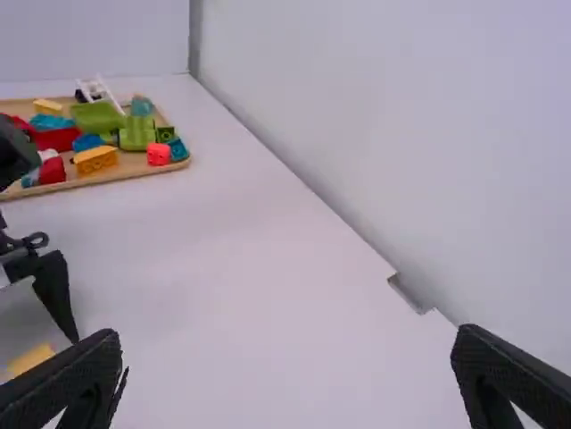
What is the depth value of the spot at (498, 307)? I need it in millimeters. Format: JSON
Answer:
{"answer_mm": 422}
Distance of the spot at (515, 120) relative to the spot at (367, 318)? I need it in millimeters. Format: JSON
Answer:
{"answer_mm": 274}
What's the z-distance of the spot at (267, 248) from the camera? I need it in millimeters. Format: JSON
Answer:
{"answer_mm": 486}
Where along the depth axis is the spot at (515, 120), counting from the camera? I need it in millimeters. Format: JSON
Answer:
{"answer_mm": 362}
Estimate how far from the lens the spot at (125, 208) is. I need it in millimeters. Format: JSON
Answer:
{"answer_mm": 485}
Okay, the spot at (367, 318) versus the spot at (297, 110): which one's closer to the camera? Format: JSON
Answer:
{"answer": "spot at (367, 318)"}
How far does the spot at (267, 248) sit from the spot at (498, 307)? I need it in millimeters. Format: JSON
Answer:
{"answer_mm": 299}
